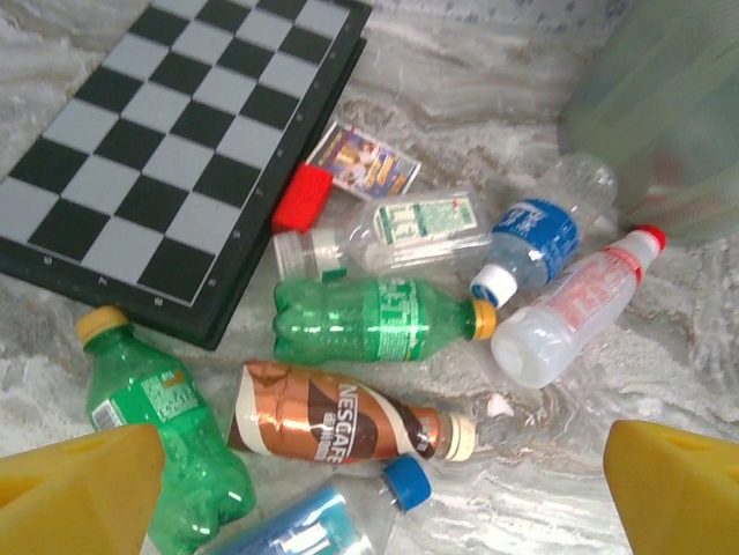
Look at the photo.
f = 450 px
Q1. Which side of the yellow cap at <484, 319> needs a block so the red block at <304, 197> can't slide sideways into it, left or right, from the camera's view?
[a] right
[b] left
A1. [b] left

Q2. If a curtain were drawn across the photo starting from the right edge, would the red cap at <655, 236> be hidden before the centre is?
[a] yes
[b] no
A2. [a] yes

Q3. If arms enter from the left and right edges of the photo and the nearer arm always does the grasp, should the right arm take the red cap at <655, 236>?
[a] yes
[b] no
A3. [a] yes

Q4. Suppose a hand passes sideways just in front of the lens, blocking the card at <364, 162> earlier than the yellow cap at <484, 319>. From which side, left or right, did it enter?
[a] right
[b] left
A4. [b] left

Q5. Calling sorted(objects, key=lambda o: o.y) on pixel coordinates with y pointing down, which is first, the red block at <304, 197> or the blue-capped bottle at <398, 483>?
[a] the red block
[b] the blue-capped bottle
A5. [a] the red block

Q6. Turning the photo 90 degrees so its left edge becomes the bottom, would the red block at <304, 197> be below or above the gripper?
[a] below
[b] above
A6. [a] below

